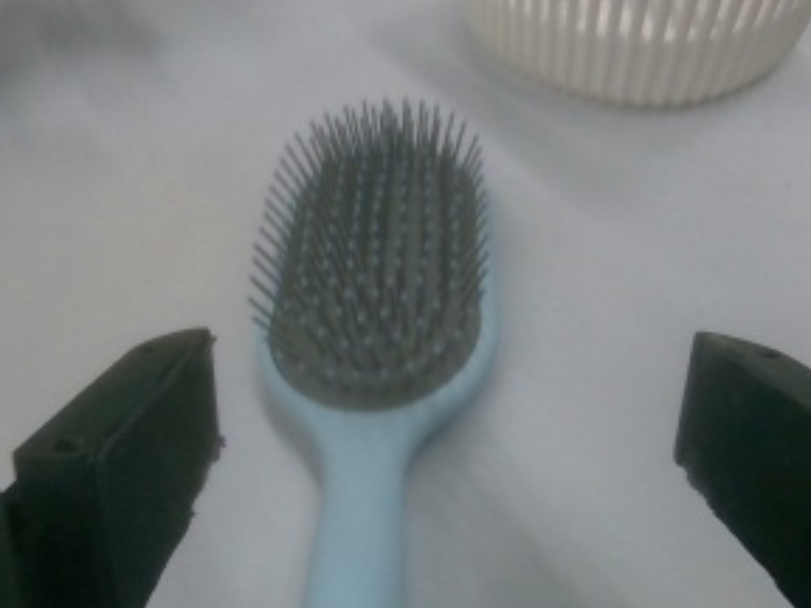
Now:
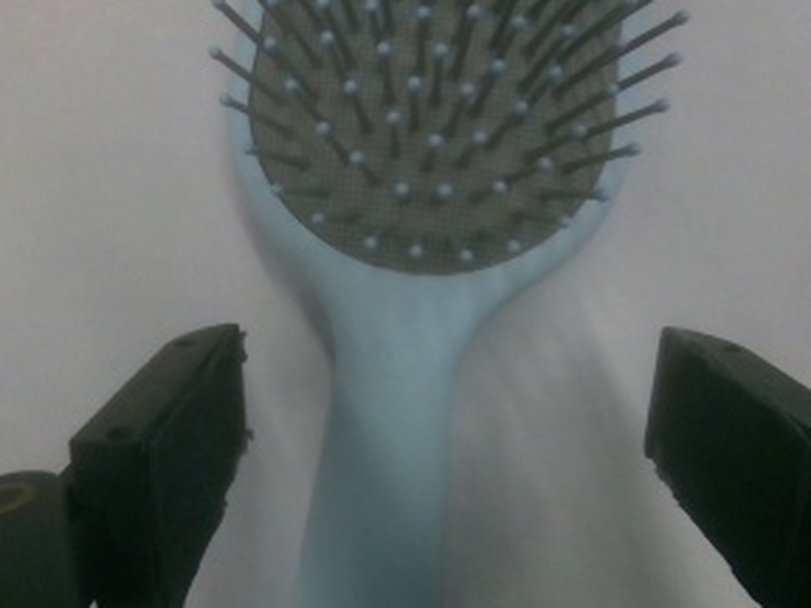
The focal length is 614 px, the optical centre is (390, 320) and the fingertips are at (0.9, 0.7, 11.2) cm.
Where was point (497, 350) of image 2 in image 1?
[440, 476]
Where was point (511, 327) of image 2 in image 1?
[447, 459]
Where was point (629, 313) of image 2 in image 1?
[533, 440]
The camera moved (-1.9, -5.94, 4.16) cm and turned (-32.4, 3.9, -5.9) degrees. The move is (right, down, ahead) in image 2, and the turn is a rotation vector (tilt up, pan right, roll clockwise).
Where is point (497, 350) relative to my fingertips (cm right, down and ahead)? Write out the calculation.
Match in image 1: (440, 476)
Lens distortion: small
With the camera's turn undone = (440, 476) rotated by (32.4, -3.9, 5.9) degrees = (400, 122)
Shift in y = 122 - 350 = -228 px
Pixels from centre = 122 - 320 = -198 px
Depth = (focal length * move down - pixels from centre * move ahead) / shift = (614 * (-5.94) - (-198) * 4.16) / (-228) = (-3647.16 - (-823.68)) / (-228) = -2823.48 / (-228) = 12.4 cm
Right of the camera = (x - centre x) * depth / focal length = (497 - 390) * 12.4 / 614 = 2.2 cm
Down from the camera = (y - centre y) * depth / focal length = (350 - 320) * 12.4 / 614 = 0.6 cm
From the fingertips = (right, down, depth) - fingertips = (2.2, 0.6, 12.4) - (0.9, 0.7, 11.2) = (1.3, -0.1, 1.2) cm
Between the fingers? maybe
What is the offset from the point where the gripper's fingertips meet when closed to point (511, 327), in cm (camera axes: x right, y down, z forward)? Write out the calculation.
Match in image 1: (447, 459)
Lens distortion: small
With the camera's turn undone = (447, 459) rotated by (32.4, -3.9, 5.9) degrees = (409, 105)
Shift in y = 105 - 327 = -222 px
Pixels from centre = 105 - 320 = -215 px
Depth = (focal length * move down - pixels from centre * move ahead) / shift = (614 * (-5.94) - (-215) * 4.16) / (-222) = (-3647.16 - (-894.4)) / (-222) = -2752.76 / (-222) = 12.4 cm
Right of the camera = (x - centre x) * depth / focal length = (511 - 390) * 12.4 / 614 = 2.4 cm
Down from the camera = (y - centre y) * depth / focal length = (327 - 320) * 12.4 / 614 = 0.1 cm
From the fingertips = (right, down, depth) - fingertips = (2.4, 0.1, 12.4) - (0.9, 0.7, 11.2) = (1.5, -0.6, 1.2) cm
Between the fingers? maybe
